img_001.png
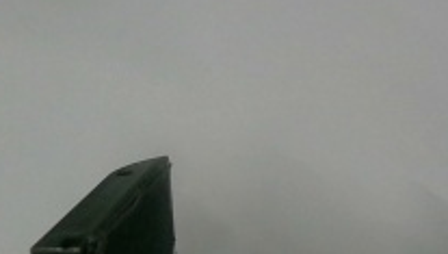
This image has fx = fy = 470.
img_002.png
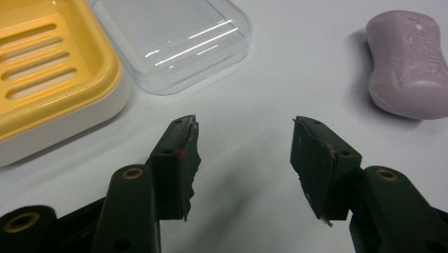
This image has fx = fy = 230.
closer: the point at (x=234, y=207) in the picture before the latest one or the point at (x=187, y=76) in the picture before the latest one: The point at (x=234, y=207) in the picture before the latest one.
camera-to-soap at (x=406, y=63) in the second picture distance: 14.2 cm.
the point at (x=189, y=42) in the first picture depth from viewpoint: 19.4 cm.
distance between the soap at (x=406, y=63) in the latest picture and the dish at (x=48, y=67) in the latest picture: 23.1 cm.
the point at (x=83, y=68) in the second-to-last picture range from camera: 18.2 cm.
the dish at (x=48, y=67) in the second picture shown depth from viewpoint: 15.1 cm.
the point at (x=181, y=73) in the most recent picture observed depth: 16.7 cm.
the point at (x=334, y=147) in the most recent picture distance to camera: 7.5 cm.
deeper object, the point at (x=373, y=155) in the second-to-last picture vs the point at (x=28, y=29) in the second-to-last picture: The point at (x=28, y=29) in the second-to-last picture.
